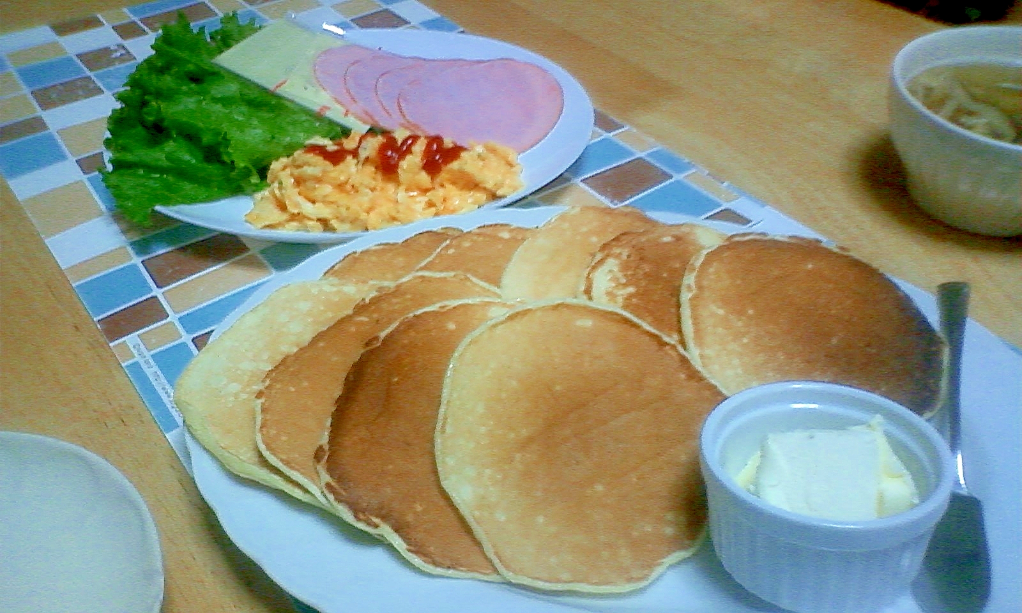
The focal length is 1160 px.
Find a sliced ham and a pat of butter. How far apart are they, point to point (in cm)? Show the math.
Sliced ham: pixel (444, 94), depth ≈ 59.7 cm
Pat of butter: pixel (832, 473), depth ≈ 34.5 cm
Difference across the image ≈ 20.5 cm
Depth difference = 59.7 - 34.5 = 25.2 cm
Straight-line distance = sqrt(difference across the image^2 + depth difference^2) = sqrt(20.5^2 + 25.2^2) = 32.5 cm
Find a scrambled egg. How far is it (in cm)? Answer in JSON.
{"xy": [381, 182], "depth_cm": 53.3}
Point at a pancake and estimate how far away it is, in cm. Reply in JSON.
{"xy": [575, 446], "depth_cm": 38.3}
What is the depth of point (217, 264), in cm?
50.9
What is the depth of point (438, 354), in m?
0.405
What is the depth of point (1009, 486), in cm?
37.7
